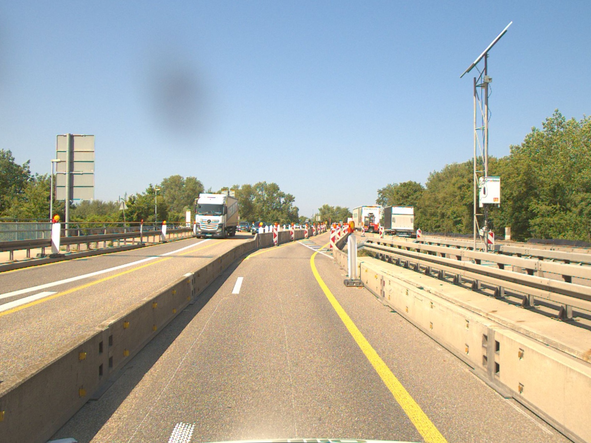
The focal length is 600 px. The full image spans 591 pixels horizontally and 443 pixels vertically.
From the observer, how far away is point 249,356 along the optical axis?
272 inches

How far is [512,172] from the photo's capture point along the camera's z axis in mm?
57097

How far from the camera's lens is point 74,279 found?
15.1 meters

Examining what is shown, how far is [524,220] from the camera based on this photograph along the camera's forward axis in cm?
6129

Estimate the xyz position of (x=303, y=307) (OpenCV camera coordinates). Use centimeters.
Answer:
(15, 148, 1079)

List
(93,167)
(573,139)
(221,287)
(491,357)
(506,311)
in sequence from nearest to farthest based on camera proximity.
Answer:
(491,357), (506,311), (221,287), (93,167), (573,139)

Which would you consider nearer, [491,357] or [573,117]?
[491,357]

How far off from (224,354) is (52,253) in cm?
1866

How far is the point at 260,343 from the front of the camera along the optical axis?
24.9ft

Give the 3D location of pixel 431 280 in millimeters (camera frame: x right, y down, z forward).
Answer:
(3407, 1412, 14941)

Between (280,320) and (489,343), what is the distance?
388cm

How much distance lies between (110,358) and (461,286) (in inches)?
380

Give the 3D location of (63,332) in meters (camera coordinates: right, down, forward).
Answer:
(-3.14, 1.43, 8.04)

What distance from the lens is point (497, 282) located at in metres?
11.3

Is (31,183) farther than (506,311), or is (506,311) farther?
(31,183)

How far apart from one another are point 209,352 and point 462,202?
71.9 metres

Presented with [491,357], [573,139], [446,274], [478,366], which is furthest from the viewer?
[573,139]

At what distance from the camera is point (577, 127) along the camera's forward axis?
2373 inches

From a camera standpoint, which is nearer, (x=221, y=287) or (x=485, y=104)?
(x=221, y=287)

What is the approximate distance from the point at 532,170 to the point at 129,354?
207 ft

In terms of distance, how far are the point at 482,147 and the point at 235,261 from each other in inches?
391

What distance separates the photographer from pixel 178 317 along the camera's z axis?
9.41 metres

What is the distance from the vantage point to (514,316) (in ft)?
30.8
